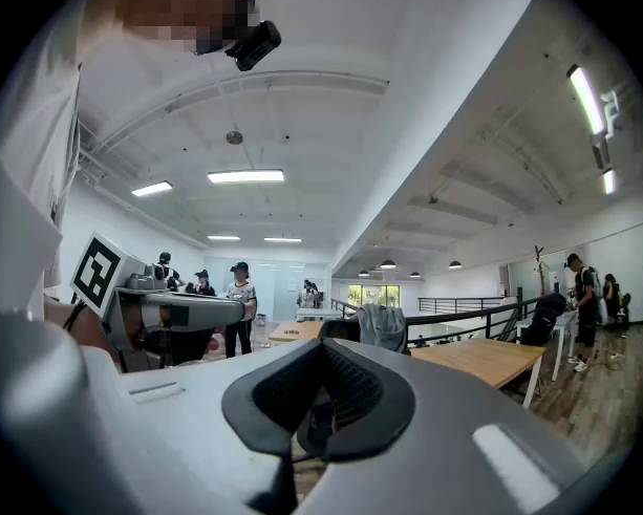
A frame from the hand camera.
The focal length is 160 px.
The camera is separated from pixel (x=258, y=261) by 20.2 feet.
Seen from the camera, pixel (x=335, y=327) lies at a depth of 1.9 feet.
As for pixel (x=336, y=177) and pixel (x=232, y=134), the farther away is pixel (x=336, y=177).
